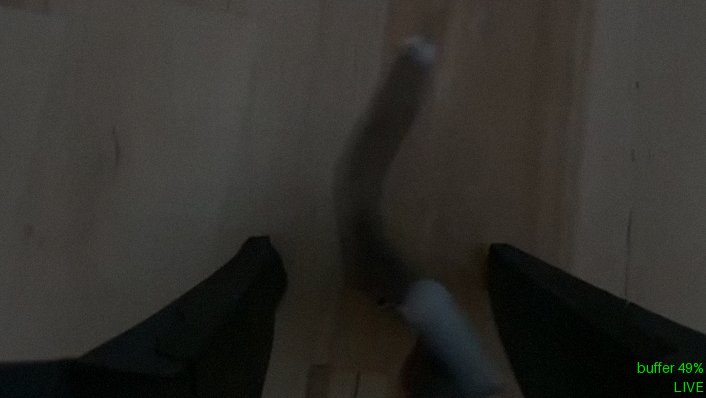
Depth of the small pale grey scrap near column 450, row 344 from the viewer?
10 cm
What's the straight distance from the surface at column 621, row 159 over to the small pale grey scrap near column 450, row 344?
6 cm
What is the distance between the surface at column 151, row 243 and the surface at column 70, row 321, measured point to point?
2 cm
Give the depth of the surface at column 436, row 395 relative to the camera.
10 cm
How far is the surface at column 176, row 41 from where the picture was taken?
10 cm
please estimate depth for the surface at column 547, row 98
11 cm
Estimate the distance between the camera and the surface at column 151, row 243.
10 cm
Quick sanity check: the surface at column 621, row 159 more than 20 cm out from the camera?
no
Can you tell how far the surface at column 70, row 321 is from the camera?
10 cm
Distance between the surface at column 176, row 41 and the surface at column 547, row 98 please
8 cm
